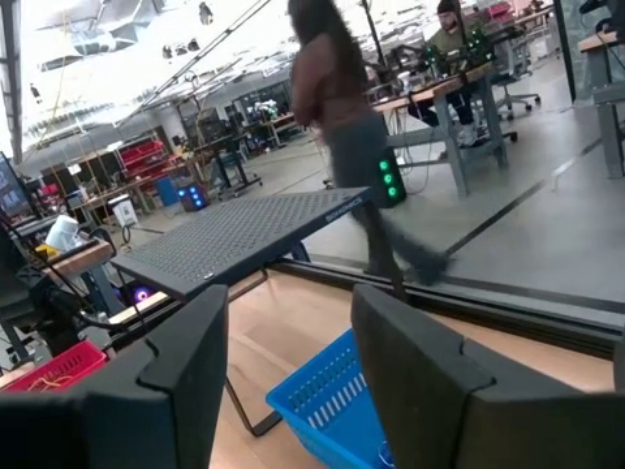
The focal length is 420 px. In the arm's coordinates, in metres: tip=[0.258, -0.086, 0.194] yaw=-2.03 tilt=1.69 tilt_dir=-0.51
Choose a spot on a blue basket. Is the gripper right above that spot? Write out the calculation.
Blue basket: at (319, 399)
Going straight down, the gripper lands: below the picture
Error right in the picture ~ -0.025 m
Error up in the picture ~ 0.213 m
Picture right, in the arm's axes = (cos(yaw), sin(yaw)) = (cos(-2.03), sin(-2.03)) = (-0.443, -0.896)
Picture up, in the arm's axes = (-sin(yaw), cos(yaw)) = (0.896, -0.443)
Move = error right * picture right + error up * picture up = -0.025 * (-0.443, -0.896) + 0.213 * (0.896, -0.443) = (0.202, -0.072) m
Goal = tip + move = (0.258, -0.086) + (0.202, -0.072) = (0.460, -0.158) m
Length of the move = sqrt(0.202**2 + (-0.072)**2) = 0.214 m
Lined up (within 0.02 m)? 0.214 >= 0.02, so no
